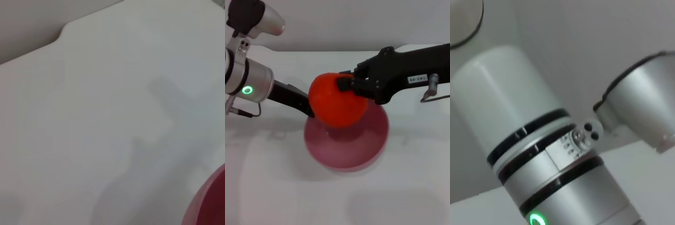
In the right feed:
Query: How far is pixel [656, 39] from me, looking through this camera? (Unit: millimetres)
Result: 849 millimetres.
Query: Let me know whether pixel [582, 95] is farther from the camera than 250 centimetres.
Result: nope
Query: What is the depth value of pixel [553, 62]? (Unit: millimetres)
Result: I'd estimate 1353 millimetres.
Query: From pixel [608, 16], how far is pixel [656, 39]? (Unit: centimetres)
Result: Around 15 centimetres.
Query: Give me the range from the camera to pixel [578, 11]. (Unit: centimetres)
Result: About 110 centimetres from the camera.
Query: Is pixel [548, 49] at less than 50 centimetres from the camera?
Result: nope
